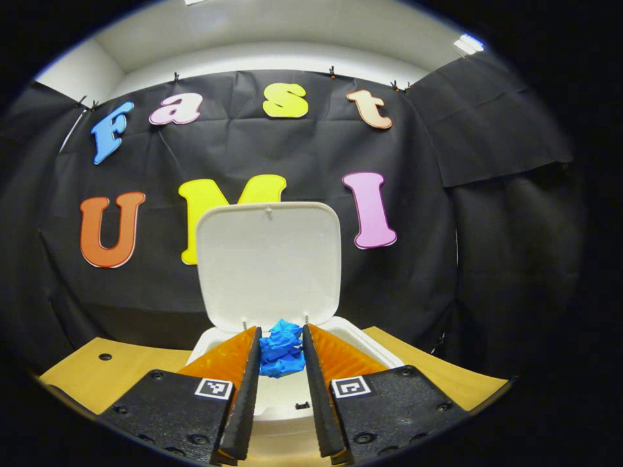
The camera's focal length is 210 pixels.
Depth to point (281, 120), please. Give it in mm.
685
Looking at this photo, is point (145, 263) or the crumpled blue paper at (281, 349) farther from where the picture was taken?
point (145, 263)
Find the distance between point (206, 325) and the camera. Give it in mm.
488
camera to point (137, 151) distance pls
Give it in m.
0.478
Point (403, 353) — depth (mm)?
463
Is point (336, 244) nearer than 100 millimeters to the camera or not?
No
